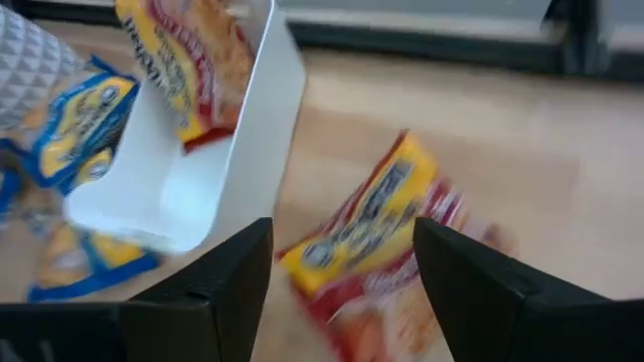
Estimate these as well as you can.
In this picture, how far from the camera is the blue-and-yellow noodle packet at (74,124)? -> 34.2 cm.
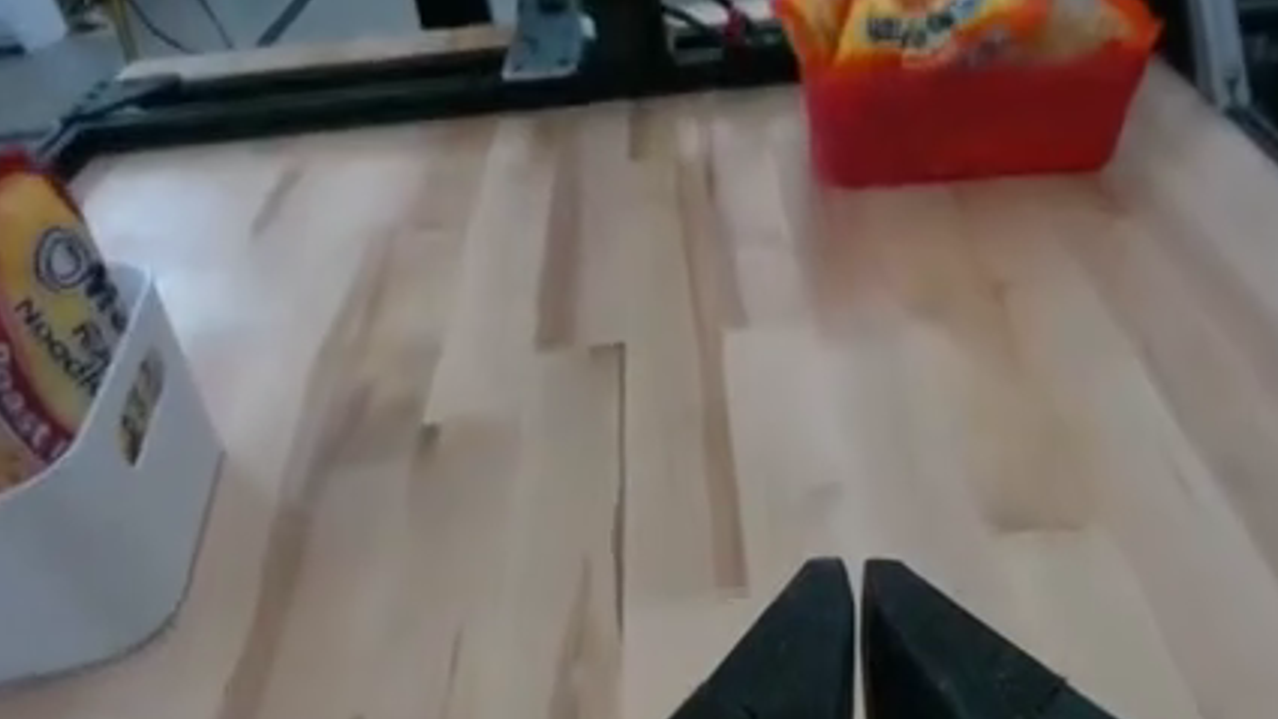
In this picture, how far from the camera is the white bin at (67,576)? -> 30.3 cm.
